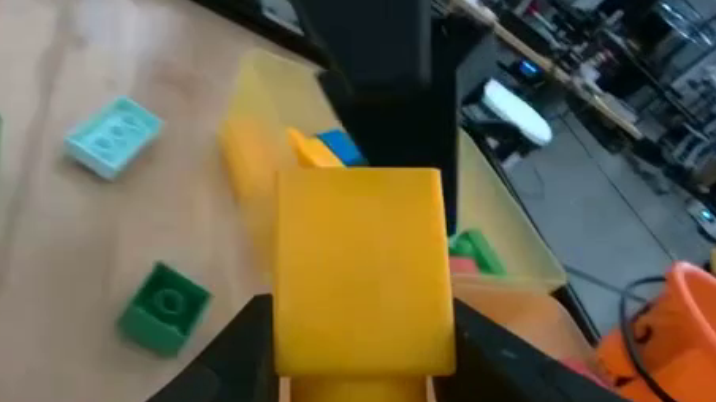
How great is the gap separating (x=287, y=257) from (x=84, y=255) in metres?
0.19

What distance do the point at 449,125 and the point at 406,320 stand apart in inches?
3.02

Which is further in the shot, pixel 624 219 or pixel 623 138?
pixel 624 219

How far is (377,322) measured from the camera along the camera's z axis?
0.282 ft

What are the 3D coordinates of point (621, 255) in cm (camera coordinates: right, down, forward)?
(183.3, 39.1, 376.0)

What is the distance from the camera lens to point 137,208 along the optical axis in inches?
10.95

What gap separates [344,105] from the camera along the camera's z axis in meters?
0.16

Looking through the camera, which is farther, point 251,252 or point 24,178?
point 251,252

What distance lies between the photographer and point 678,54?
4.81 metres

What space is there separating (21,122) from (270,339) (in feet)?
0.85

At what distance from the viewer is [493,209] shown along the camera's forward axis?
48.2cm

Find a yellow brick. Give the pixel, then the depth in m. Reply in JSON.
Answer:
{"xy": [363, 285], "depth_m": 0.088}

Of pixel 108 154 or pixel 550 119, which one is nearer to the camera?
pixel 108 154

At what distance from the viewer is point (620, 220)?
434.1 cm

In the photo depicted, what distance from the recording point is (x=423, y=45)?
0.08 metres

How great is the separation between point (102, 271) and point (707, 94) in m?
5.58

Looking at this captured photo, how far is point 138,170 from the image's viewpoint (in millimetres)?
298

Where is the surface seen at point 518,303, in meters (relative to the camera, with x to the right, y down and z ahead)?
(0.113, 0.073, 0.373)
